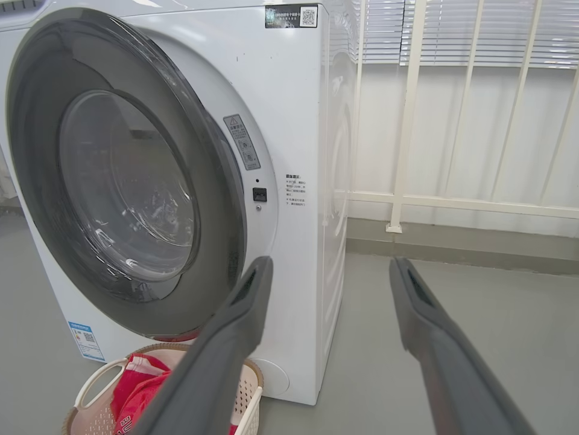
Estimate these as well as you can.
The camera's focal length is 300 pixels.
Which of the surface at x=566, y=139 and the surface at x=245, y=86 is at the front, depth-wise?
surface at x=245, y=86
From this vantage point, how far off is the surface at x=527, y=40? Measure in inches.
36.9
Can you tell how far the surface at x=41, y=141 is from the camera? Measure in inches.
20.0
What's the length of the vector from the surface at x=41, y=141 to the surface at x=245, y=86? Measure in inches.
14.3
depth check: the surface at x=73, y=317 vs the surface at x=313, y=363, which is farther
surface at x=73, y=317
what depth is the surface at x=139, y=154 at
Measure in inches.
20.8
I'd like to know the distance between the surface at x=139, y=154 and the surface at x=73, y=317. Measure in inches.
17.1
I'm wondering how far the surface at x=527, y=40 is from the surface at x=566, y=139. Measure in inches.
16.5
